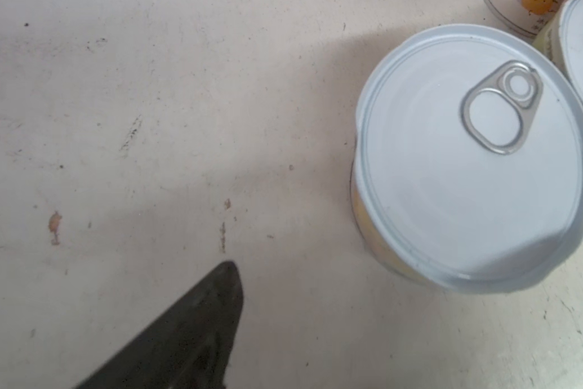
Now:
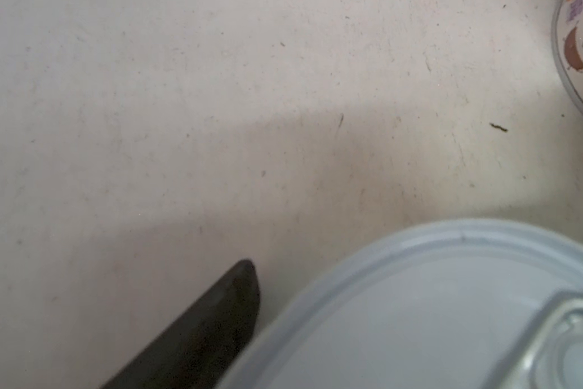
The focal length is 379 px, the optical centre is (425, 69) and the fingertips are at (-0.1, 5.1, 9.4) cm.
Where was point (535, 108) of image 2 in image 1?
[467, 15]
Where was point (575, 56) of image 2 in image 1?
out of view
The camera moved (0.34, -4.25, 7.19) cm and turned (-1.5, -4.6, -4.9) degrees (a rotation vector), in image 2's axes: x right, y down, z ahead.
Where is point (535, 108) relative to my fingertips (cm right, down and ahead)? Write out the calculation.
Match in image 1: (467, 15)
Lens distortion: small, but non-square pixels can throw off triangulation
Depth: about 13.2 cm
Right of the camera = (x - centre x) * depth / focal length = (535 - 425) * 13.2 / 379 = 3.8 cm
Down from the camera = (y - centre y) * depth / focal length = (108 - 69) * 13.2 / 379 = 1.4 cm
From the fingertips = (right, down, depth) - fingertips = (3.8, 1.4, 13.2) - (-0.1, 5.1, 9.4) = (3.9, -3.7, 3.8) cm
Between the fingers? no
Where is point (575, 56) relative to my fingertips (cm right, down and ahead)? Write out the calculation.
Match in image 1: out of view, so can't triangulate
Depth: about 12.8 cm
Right of the camera = (x - centre x) * depth / focal length = (575 - 425) * 12.8 / 379 = 5.1 cm
Down from the camera = (y - centre y) * depth / focal length = (56 - 69) * 12.8 / 379 = -0.4 cm
From the fingertips = (right, down, depth) - fingertips = (5.1, -0.4, 12.8) - (-0.1, 5.1, 9.4) = (5.2, -5.5, 3.4) cm
Between the fingers? no
